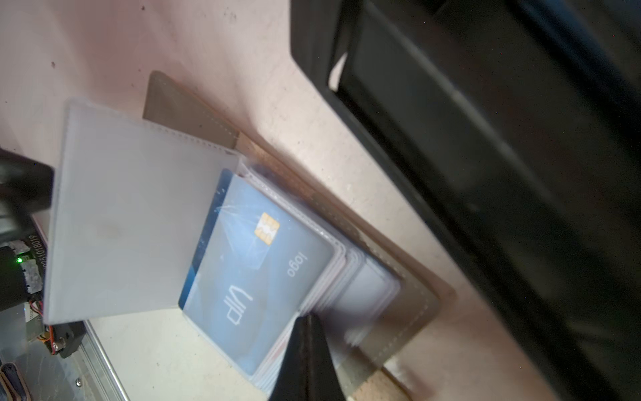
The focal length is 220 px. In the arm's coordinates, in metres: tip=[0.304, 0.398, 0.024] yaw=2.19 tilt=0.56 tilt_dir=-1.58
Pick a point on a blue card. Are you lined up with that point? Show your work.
Blue card: pixel (261, 258)
Going straight down, the gripper lands at: (316, 315)
Gap right in the picture: about -0.020 m
Gap up in the picture: about 0.027 m
Picture right, in the arm's axes = (cos(yaw), sin(yaw)) = (cos(2.19), sin(2.19)) = (-0.580, 0.814)
Picture up, in the arm's axes = (-sin(yaw), cos(yaw)) = (-0.814, -0.580)
Move = gap right * picture right + gap up * picture up = -0.020 * (-0.580, 0.814) + 0.027 * (-0.814, -0.580) = (-0.010, -0.032) m
Target = tip + move = (0.304, 0.398) + (-0.010, -0.032) = (0.294, 0.366) m
Length of the move = sqrt((-0.010)^2 + (-0.032)^2) = 0.034 m
Lined up (within 0.02 m)? 0.034 >= 0.02, so no
